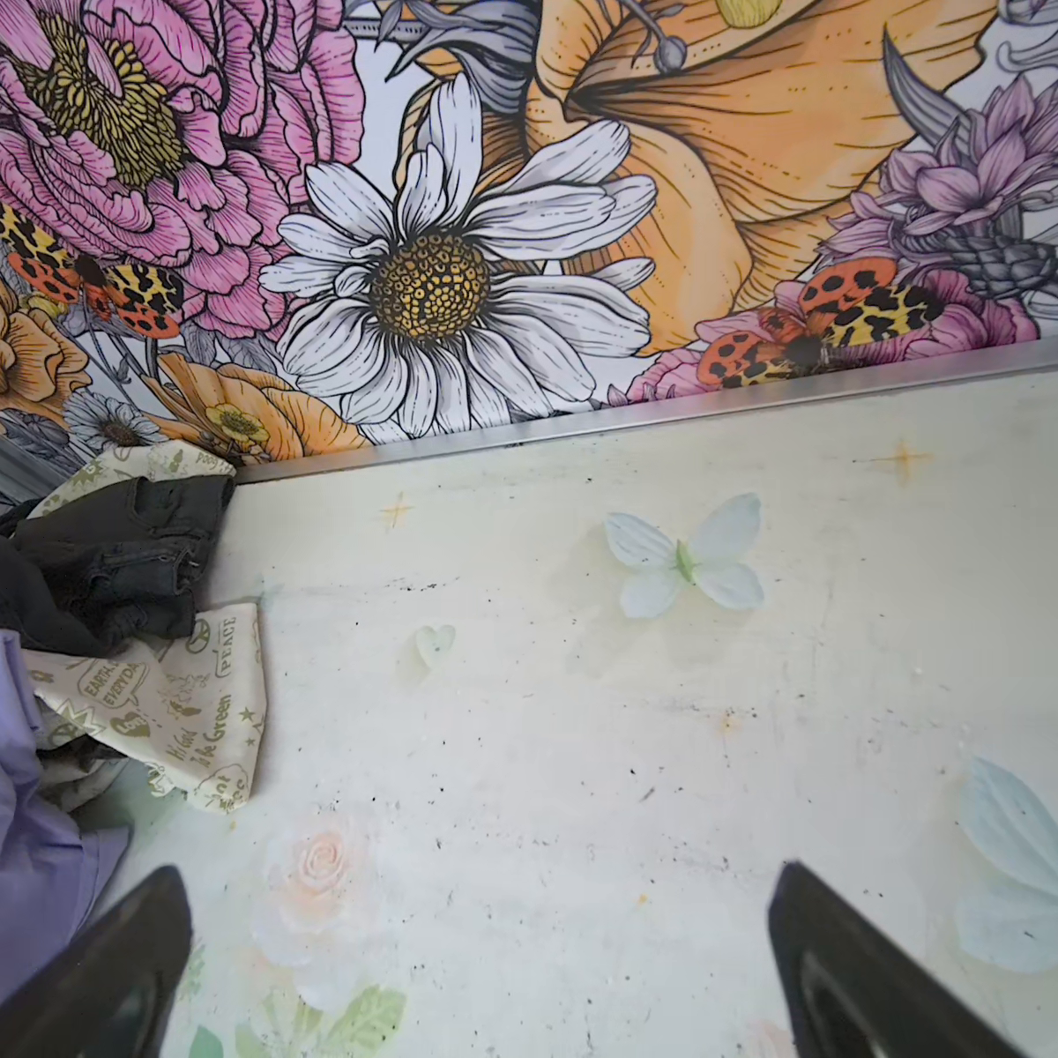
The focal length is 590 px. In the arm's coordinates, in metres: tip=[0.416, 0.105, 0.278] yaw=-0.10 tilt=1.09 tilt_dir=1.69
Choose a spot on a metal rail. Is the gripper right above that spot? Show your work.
Metal rail: at (747, 403)
Going straight down, the gripper lands at: (676, 947)
Offset right in the picture ~ 0.111 m
Offset up in the picture ~ 0.322 m
Picture right, in the arm's axes = (cos(yaw), sin(yaw)) = (cos(-0.10), sin(-0.10)) = (0.995, -0.100)
Picture up, in the arm's axes = (-sin(yaw), cos(yaw)) = (0.100, 0.995)
Move = offset right * picture right + offset up * picture up = 0.111 * (0.995, -0.100) + 0.322 * (0.100, 0.995) = (0.143, 0.309) m
Target = tip + move = (0.416, 0.105) + (0.143, 0.309) = (0.559, 0.414) m
Distance to move = sqrt(0.143**2 + 0.309**2) = 0.340 m
Lined up (within 0.02 m)? 0.340 >= 0.02, so no
